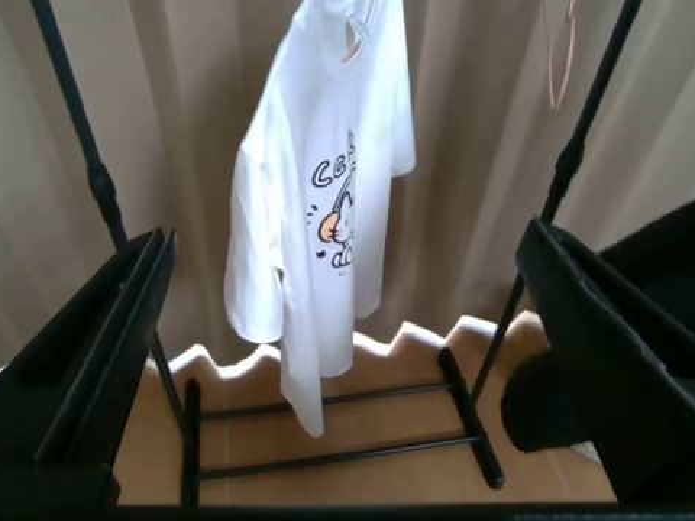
<question>In this picture, how far from the camera is pixel (83, 113)?</question>
<answer>It's 22.4 inches away.</answer>
<question>Please give distance of pixel (474, 489) from pixel (466, 421).</question>
<answer>It comes to 6.8 inches.</answer>
<question>which is deeper pixel (435, 349) or pixel (378, 252)</question>
<answer>Pixel (435, 349), by depth.</answer>
<question>Say how far pixel (178, 80) is from pixel (378, 252).</question>
<answer>Around 20.3 inches, point to point.</answer>
<question>What's the depth to pixel (466, 421)?</question>
<answer>It's about 51.2 inches away.</answer>
<question>Tell me the distance between the camera and pixel (474, 489).</question>
<answer>Estimated at 46.8 inches.</answer>
